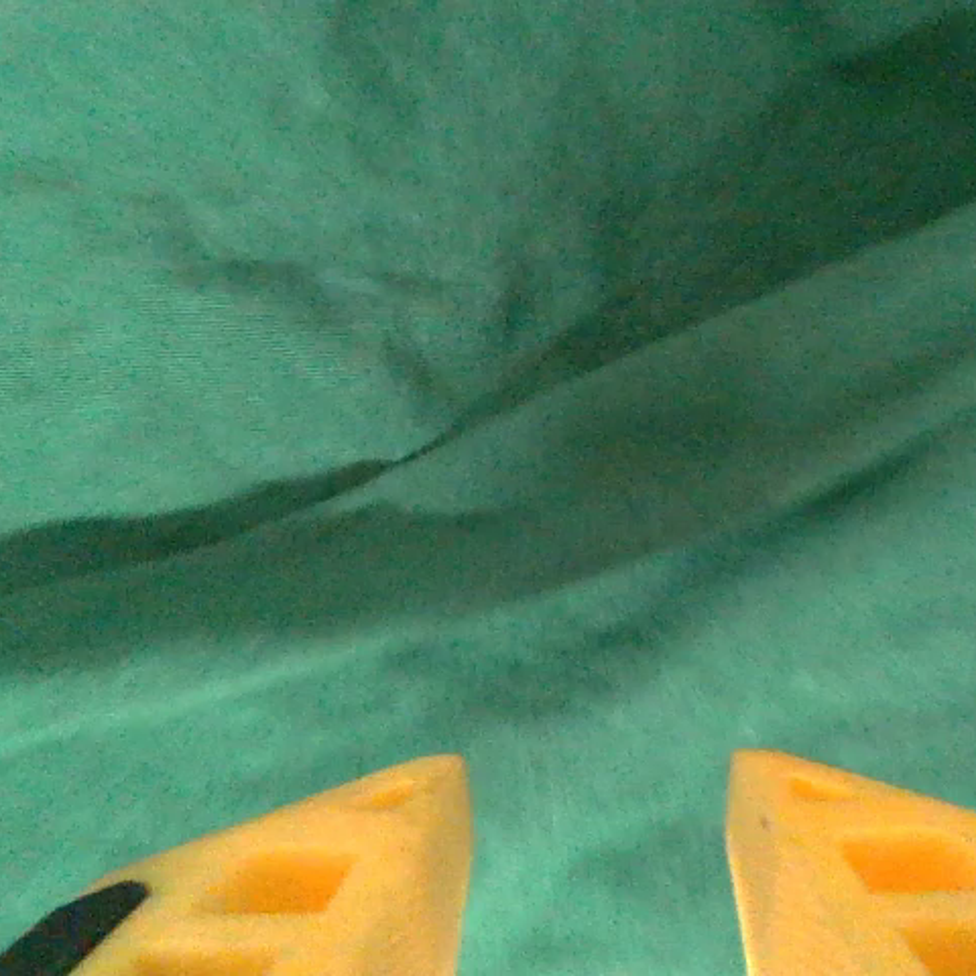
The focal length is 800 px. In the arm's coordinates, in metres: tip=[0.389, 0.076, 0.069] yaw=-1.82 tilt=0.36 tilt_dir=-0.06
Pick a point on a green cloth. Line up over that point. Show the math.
Green cloth: at (739, 356)
Where the gripper would land: (615, 658)
Error right in the image: about 0.023 m
Error up in the image: about 0.053 m
Image right, in the arm's axes = (cos(yaw), sin(yaw)) = (cos(-1.82), sin(-1.82)) = (-0.247, -0.969)
Image up, in the arm's axes = (-sin(yaw), cos(yaw)) = (0.969, -0.247)
Move = error right * image right + error up * image up = 0.023 * (-0.247, -0.969) + 0.053 * (0.969, -0.247) = (0.046, -0.035) m
Target = tip + move = (0.389, 0.076) + (0.046, -0.035) = (0.435, 0.041) m
Distance to move = sqrt(0.046^2 + (-0.035)^2) = 0.058 m
Already lined up (within 0.02 m)? 0.058 >= 0.02, so no
